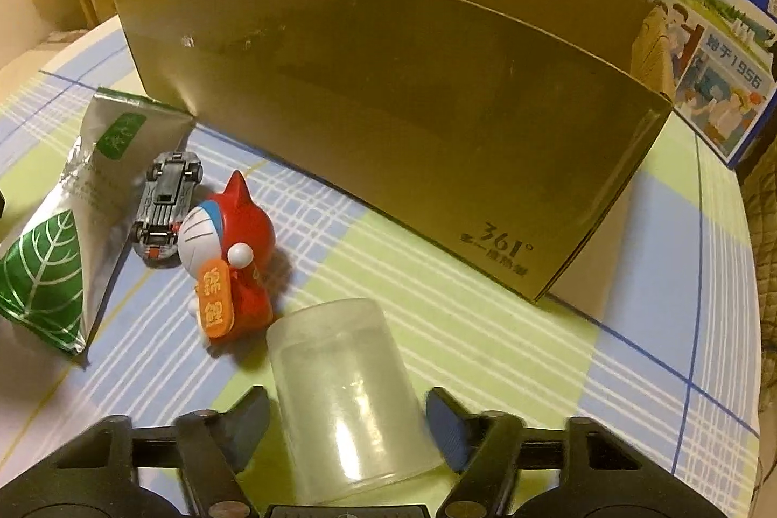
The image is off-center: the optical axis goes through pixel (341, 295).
Give the translucent plastic cup's coordinates in the camera frame, in centimetres, with axes x forward, y left, z up.
Answer:
12.3, -0.2, -3.7
Along the camera axes (x forward, y left, z up), how far is the toy car from the camera in each direction? Give signed values in centimetres.
Answer:
20.4, 9.6, 7.0
